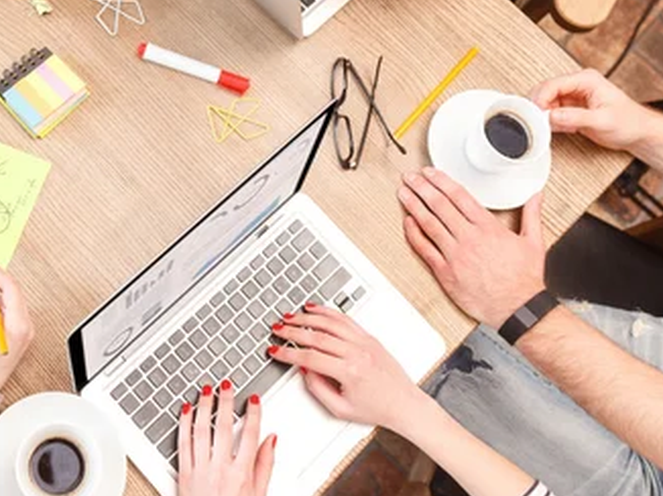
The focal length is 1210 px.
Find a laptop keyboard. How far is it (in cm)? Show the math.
Position in the image: (232, 336)
Endpoints: (137, 423), (326, 249)
Size in the image = √((326 − 137)² + (423 − 249)²) = 257 px
True size ≈ 26.7 cm
Depth = focal length × true size / size in the image = 1210 × 26.7 / 257 = 125.7 cm
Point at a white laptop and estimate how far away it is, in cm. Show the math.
Position in the image: (236, 322)
Endpoints: (135, 460), (334, 102)
Size in the image = √((334 − 135)² + (460 − 102)²) = 410 px
True size ≈ 42.0 cm
Depth = focal length × true size / size in the image = 1210 × 42.0 / 410 = 124.0 cm
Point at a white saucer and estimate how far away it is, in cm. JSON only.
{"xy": [7, 484], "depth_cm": 116.9}
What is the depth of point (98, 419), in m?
1.189
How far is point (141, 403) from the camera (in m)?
1.213
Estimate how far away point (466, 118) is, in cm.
133.2
